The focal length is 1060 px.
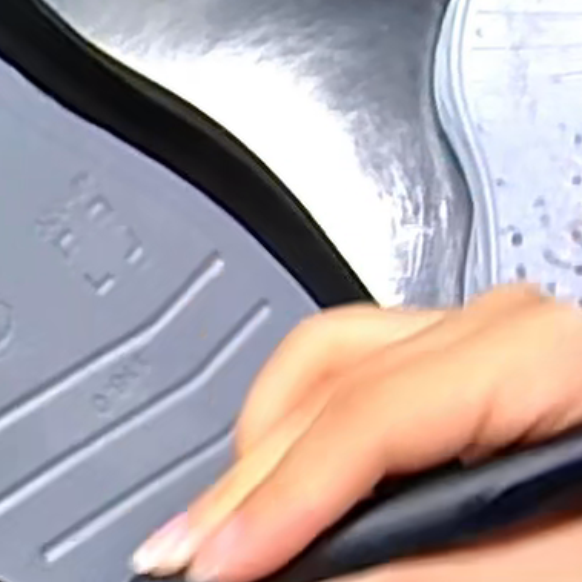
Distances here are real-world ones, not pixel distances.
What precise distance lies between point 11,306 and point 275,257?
6.7cm

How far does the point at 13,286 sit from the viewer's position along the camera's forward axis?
23.2cm

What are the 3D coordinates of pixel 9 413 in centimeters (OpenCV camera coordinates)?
(-6.4, 2.8, 23.7)

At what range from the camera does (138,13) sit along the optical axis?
531mm

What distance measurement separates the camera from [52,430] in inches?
9.58

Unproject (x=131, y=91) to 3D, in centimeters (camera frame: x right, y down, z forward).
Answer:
(-3.5, -4.3, 23.6)

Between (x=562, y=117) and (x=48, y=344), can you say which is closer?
(x=48, y=344)

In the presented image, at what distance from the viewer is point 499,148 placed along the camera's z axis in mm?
530

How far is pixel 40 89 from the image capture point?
22.6 cm

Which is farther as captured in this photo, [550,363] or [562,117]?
[562,117]

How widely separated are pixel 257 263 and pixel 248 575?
0.315ft

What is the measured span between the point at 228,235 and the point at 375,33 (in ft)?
1.043

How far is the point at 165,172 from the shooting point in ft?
0.810

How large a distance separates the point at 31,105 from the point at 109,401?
0.070 metres

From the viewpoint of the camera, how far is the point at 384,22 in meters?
0.551

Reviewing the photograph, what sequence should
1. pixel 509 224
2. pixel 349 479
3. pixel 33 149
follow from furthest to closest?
1. pixel 509 224
2. pixel 33 149
3. pixel 349 479

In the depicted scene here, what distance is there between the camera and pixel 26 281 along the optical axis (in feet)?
0.765

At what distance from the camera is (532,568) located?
0.186m

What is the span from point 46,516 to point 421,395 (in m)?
0.107

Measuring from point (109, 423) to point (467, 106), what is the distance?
33.0 centimetres

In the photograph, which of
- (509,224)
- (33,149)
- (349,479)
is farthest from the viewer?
(509,224)

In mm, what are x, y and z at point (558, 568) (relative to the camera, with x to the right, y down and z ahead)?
(47, 49, 185)

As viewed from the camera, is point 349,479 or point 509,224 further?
point 509,224
